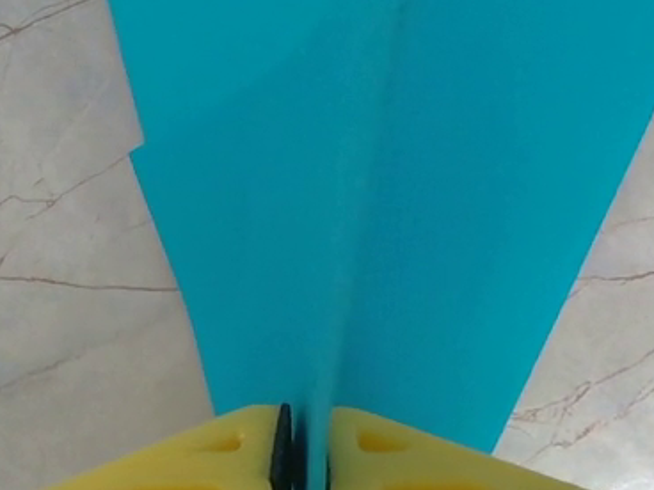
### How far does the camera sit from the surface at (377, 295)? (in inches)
Close to 4.4 inches.

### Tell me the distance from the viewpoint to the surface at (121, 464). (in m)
The surface at (121, 464) sits about 0.075 metres away.

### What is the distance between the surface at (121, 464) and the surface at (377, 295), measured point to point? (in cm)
Estimated: 4.9 centimetres.

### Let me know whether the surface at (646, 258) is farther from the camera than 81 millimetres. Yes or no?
Yes

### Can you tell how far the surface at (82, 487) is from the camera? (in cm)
The depth is 7.0 centimetres.

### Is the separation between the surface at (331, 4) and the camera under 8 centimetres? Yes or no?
No

